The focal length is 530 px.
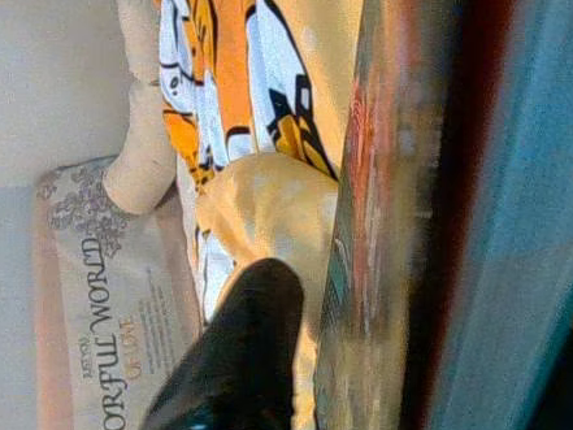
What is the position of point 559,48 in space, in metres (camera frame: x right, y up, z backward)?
(0.033, 0.020, -0.061)

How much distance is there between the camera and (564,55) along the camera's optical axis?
61mm

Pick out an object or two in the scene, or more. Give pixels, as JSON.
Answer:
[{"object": "pale grey patterned pillow", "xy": [98, 329]}]

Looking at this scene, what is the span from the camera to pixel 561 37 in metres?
0.06

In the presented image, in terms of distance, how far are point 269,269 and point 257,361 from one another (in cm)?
3.1

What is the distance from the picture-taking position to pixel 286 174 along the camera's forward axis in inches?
8.00

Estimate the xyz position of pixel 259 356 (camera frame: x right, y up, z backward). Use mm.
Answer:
(-4, -20, -72)

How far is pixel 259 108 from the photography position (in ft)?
0.85

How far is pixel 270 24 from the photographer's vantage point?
0.738ft

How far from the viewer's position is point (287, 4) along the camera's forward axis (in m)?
0.20

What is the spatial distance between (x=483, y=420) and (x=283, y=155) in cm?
17.5

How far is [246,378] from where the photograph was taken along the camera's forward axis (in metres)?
0.07

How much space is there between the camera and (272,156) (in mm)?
224
